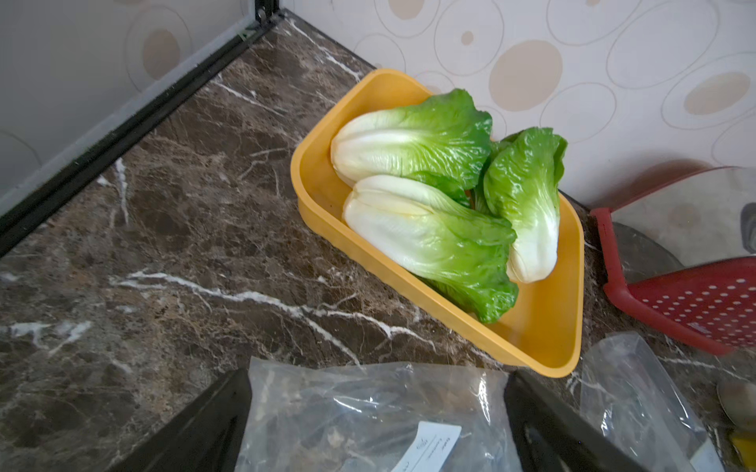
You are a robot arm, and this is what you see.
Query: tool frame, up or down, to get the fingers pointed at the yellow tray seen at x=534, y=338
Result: down
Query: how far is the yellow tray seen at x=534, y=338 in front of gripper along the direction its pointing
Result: 6.9 in
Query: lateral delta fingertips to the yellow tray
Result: 7.8 in to the right
